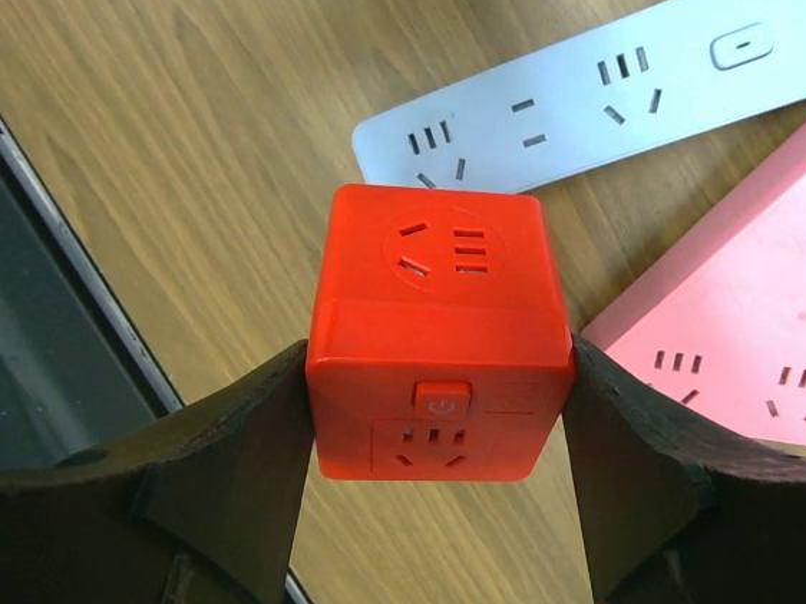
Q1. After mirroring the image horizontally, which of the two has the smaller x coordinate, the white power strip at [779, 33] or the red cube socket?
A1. the white power strip

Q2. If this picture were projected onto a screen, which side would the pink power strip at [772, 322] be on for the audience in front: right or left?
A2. right

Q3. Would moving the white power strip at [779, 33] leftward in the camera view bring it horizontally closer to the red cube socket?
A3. yes

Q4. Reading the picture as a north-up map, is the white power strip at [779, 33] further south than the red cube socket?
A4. no

